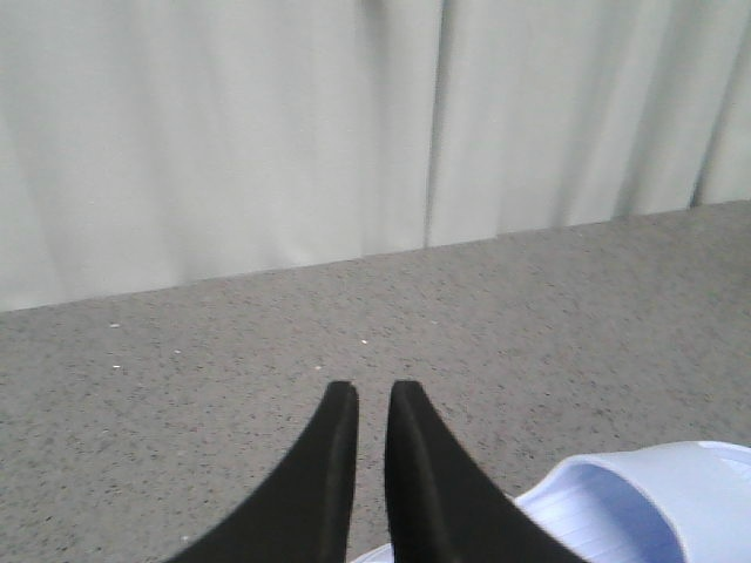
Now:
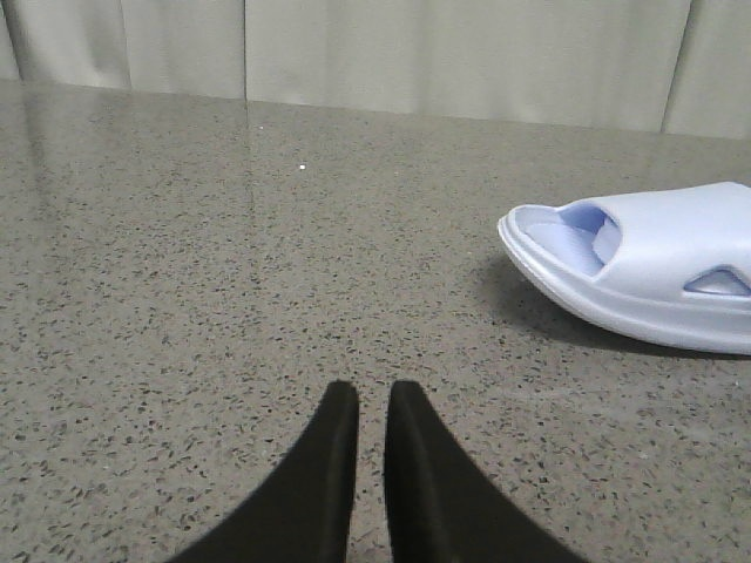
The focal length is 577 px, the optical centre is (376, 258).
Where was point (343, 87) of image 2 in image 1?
[84, 277]
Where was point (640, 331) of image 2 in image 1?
out of view
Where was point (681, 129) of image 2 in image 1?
[441, 239]
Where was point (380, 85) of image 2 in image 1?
[131, 265]
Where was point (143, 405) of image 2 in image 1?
out of view
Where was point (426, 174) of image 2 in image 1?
[214, 434]
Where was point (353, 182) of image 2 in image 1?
[133, 493]
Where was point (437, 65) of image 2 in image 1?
[193, 234]
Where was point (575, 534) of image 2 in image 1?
out of view
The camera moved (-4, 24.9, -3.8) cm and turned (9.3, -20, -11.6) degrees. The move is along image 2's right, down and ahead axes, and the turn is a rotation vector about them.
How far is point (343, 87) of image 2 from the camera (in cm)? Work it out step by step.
Match in image 1: (84, 277)
Lens distortion: small
Corrected for the turn = (84, 277) rotated by (-9.3, 20, 11.6) degrees = (297, 331)
Shift in y = 331 - 87 = 244 px
Pixels from centre = 331 - 258 = 73 px
Depth = (focal length * move down - pixels from centre * move ahead) / shift = (577 * 24.9 - 73 * (-3.8)) / 244 = (14367.3 - (-277.4)) / 244 = 14644.7 / 244 = 60.0 cm
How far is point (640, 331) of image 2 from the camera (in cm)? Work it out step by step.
Match in image 1: out of view, so can't triangulate
Depth ≈ 25.6 cm
